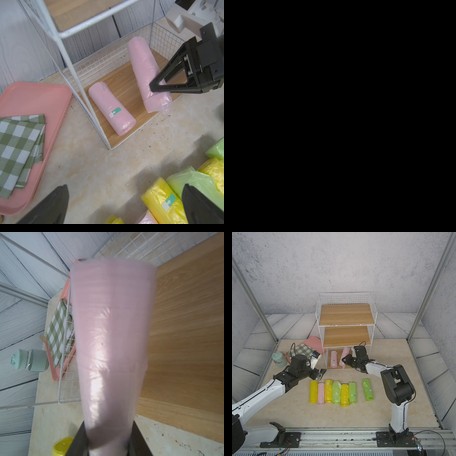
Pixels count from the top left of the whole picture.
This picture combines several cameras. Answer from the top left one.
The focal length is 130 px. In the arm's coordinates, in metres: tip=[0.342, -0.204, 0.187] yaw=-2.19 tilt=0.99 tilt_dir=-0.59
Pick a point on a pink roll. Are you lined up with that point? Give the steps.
Pink roll: pixel (145, 66)
Going straight down, the gripper lands at: (126, 194)
Gap right in the picture ≈ 0.042 m
Gap up in the picture ≈ 0.189 m
Picture right, in the arm's axes = (cos(yaw), sin(yaw)) = (cos(-2.19), sin(-2.19)) = (-0.580, -0.814)
Picture up, in the arm's axes = (-sin(yaw), cos(yaw)) = (0.814, -0.580)
Move = gap right × picture right + gap up × picture up = 0.042 × (-0.580, -0.814) + 0.189 × (0.814, -0.580) = (0.129, -0.144) m
Goal = tip + move = (0.342, -0.204) + (0.129, -0.144) = (0.471, -0.348) m
Length of the move = √(0.129² + (-0.144)²) = 0.193 m
Lined up (within 0.02 m)? 0.193 ≥ 0.02, so no
